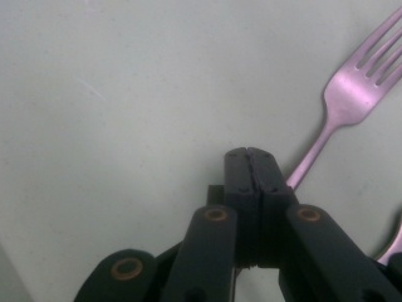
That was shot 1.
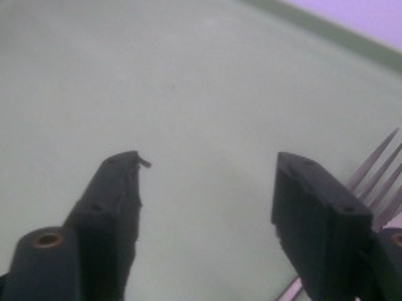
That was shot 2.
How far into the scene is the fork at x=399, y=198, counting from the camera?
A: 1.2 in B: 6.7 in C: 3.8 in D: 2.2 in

B: 6.7 in

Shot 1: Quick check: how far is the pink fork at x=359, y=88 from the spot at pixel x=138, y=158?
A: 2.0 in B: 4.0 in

B: 4.0 in

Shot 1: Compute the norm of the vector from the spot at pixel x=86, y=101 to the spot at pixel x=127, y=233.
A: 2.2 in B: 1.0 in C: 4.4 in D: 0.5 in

A: 2.2 in

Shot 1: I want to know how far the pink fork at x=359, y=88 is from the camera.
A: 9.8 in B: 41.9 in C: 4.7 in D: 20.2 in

C: 4.7 in

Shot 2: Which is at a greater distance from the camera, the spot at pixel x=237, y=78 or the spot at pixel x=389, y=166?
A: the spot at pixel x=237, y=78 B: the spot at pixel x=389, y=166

A: the spot at pixel x=237, y=78

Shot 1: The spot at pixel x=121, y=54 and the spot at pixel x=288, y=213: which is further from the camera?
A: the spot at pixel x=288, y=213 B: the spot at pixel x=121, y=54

B: the spot at pixel x=121, y=54

